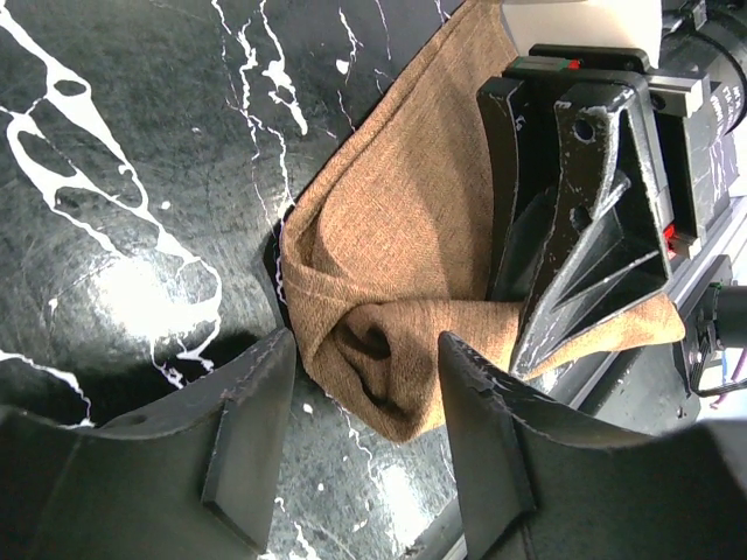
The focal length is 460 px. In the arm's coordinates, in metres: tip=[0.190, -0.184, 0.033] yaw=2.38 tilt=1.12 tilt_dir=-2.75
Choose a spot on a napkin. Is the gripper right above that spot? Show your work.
Napkin: pixel (403, 222)
Going straight down, the gripper lands at: (336, 341)
Error right in the picture: about 0.037 m
Error up in the picture: about 0.049 m
Picture right, in the arm's axes = (cos(yaw), sin(yaw)) = (cos(2.38), sin(2.38)) = (-0.724, 0.690)
Picture up, in the arm's axes = (-sin(yaw), cos(yaw)) = (-0.690, -0.724)
Move = error right * picture right + error up * picture up = 0.037 * (-0.724, 0.690) + 0.049 * (-0.690, -0.724) = (-0.061, -0.010) m
New position = tip + move = (0.190, -0.184) + (-0.061, -0.010) = (0.129, -0.194) m
Distance to move = sqrt((-0.061)^2 + (-0.010)^2) = 0.062 m
Lined up (within 0.02 m)? 0.062 >= 0.02, so no
